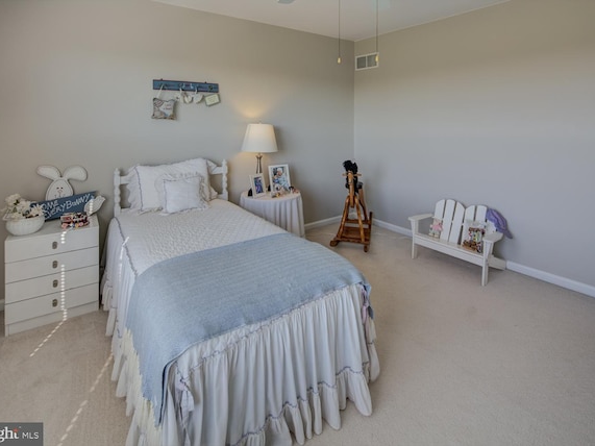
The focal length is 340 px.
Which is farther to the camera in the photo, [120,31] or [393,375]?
[120,31]

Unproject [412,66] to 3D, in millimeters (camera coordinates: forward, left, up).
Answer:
(3911, -1329, 1816)

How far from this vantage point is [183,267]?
5.81 ft

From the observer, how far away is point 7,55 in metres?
2.50

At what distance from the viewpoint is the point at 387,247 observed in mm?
3964

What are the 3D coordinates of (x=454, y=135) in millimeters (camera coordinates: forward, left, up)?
(3603, -1684, 931)

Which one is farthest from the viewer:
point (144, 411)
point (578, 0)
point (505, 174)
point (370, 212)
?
point (370, 212)

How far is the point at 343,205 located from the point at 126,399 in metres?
3.71

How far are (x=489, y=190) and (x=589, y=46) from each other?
4.38 feet

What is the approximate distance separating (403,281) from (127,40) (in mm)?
3217

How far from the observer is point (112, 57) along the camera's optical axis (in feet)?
9.45

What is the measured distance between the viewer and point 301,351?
1527mm

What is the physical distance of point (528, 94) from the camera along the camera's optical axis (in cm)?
295

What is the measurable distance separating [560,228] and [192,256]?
3016 millimetres

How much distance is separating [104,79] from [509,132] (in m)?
3.60

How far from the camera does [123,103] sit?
9.80ft

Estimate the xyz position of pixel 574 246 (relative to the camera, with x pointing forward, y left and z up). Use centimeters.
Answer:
(282, -234, -20)

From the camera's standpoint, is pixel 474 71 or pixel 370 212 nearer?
pixel 474 71

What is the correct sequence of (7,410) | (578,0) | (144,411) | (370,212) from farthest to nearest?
(370,212), (578,0), (7,410), (144,411)

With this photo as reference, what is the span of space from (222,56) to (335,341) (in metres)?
3.05

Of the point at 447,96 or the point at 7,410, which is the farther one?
the point at 447,96

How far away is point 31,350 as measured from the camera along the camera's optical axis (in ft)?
7.29

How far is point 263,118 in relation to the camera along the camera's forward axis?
389 centimetres
